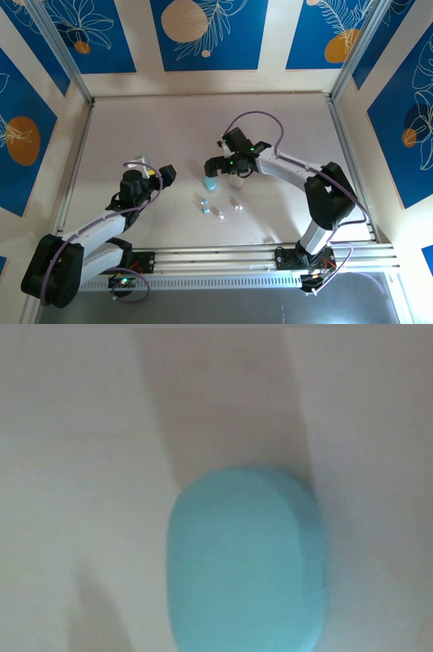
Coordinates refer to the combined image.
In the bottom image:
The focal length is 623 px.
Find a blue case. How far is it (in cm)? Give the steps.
Pixel: (244, 576)
Endpoints: (166, 580), (326, 580)
Apparent span = 326 − 166 = 160 px
Actual span ≈ 4.3 cm
Distance from the camera = focal length × actual span ÷ apparent span = 623 × 4.3 ÷ 160 = 16.7 cm
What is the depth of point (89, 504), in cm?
20.8
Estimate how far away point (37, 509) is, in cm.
21.7
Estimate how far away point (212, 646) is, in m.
0.16
